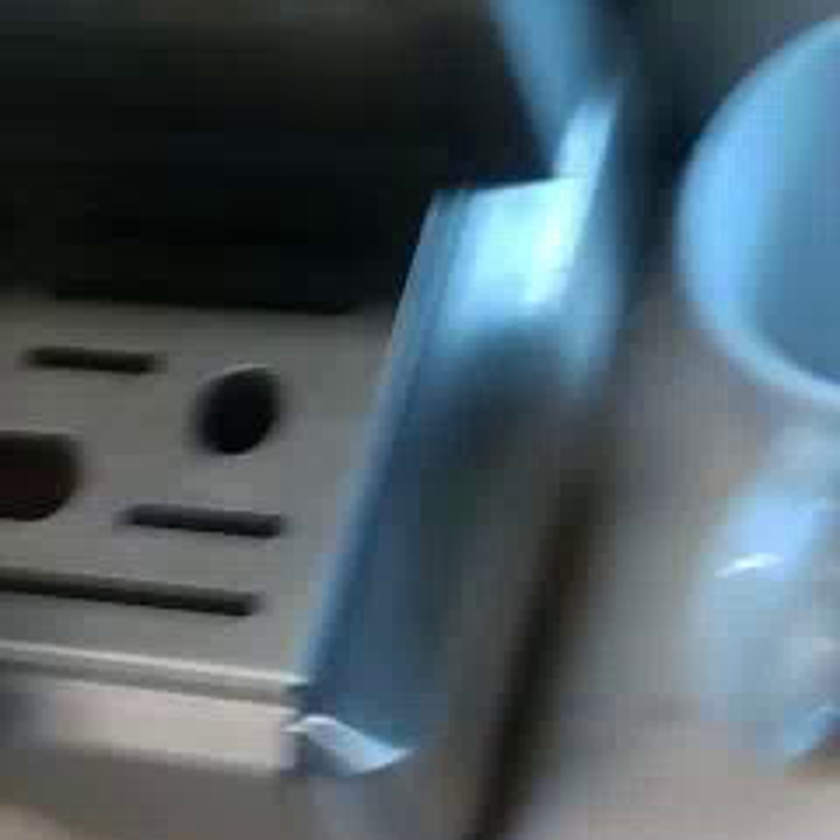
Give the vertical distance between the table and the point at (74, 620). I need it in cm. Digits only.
5.7
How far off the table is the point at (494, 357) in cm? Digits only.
5.3
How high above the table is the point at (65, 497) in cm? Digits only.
5.1
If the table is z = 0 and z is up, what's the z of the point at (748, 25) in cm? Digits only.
4.3
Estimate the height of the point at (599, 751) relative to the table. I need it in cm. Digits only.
0.0
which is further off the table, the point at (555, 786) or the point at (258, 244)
point at (258, 244)
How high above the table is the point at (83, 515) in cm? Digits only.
5.7
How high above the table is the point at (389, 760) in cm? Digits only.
5.1
